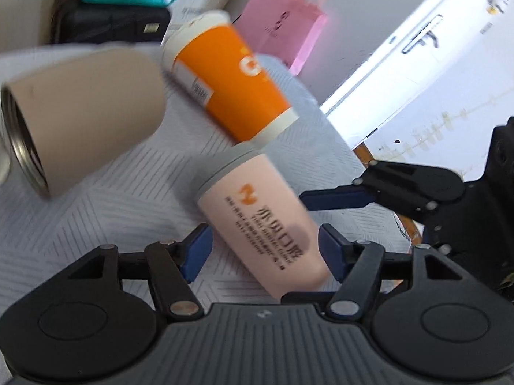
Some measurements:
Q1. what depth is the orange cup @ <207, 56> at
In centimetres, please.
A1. around 22.7 centimetres

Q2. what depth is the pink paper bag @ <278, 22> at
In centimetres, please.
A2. around 86.7 centimetres

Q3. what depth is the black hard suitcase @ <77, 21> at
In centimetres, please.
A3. around 48.0 centimetres

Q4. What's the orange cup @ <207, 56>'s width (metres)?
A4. around 0.067 metres

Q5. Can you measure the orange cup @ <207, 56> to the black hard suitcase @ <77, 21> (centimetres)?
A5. around 53.9 centimetres

